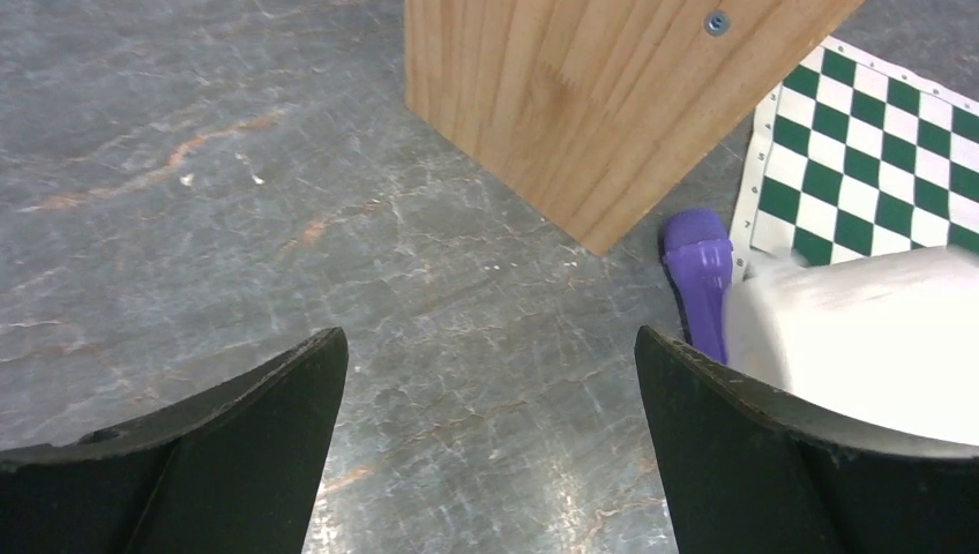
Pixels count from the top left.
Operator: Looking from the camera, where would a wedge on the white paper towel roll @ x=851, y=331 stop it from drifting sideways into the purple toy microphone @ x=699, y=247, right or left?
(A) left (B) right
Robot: (A)
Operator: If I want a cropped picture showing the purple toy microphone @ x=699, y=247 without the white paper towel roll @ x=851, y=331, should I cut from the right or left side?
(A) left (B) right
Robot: (B)
